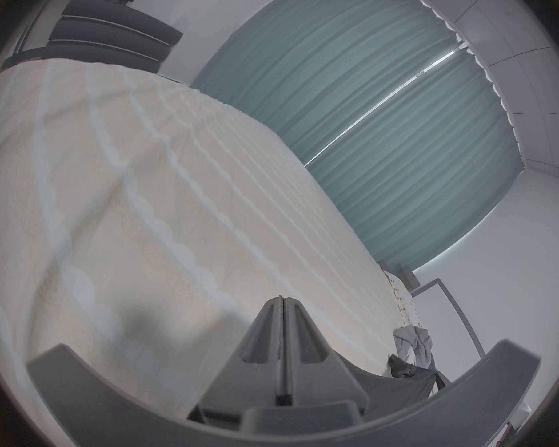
### How far does the camera sit from the point at [379, 144]?
Approx. 1.133 metres.

### Please report the distance between the lens and the point at [414, 126].
Approx. 0.973 metres.

### Which has the larger depth value, the point at [180, 260] or the point at [269, 187]?
The point at [269, 187].

### Estimate the real-world distance between the point at [269, 187] and the point at [368, 148].
Approx. 1.258 metres.

